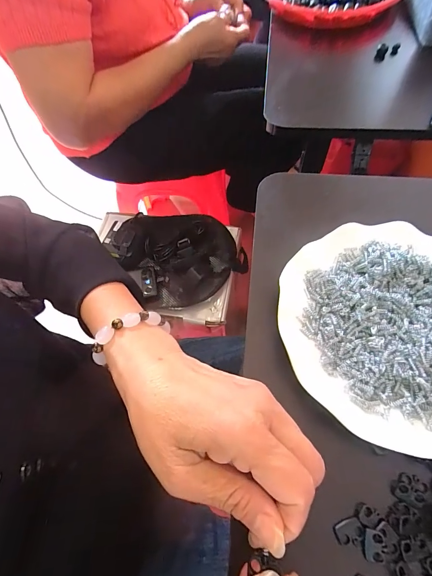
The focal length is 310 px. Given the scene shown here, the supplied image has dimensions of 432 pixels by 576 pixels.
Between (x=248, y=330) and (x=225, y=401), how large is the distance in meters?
0.129

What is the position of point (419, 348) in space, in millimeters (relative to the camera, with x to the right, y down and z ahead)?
(150, 45, 227)

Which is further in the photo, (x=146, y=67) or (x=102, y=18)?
(x=146, y=67)

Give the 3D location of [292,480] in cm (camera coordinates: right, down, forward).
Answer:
(3.6, 9.1, 14.7)

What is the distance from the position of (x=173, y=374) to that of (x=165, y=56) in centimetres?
58.4

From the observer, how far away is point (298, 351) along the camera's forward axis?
23.5 cm

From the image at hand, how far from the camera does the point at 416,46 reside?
47.1 centimetres

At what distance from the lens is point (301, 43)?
0.490 meters

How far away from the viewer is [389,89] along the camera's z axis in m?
0.473

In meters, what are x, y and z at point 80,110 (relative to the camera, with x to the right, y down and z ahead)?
(-0.214, -0.280, 0.482)

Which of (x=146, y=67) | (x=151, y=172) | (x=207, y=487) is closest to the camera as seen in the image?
(x=207, y=487)

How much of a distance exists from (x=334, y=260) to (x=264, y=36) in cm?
54.9

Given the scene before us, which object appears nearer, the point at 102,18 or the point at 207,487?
the point at 207,487

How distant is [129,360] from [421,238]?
263mm

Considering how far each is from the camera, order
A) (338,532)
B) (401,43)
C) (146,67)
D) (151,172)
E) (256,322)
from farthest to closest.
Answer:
(151,172), (146,67), (401,43), (256,322), (338,532)

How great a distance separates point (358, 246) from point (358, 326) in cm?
7.6

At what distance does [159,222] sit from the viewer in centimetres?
67.9

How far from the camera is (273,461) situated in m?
0.148

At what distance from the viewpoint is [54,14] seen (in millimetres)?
414

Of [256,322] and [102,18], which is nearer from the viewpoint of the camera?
[256,322]

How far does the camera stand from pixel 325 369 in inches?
9.16

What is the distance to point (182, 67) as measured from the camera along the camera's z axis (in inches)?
22.51

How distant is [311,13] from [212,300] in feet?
1.682
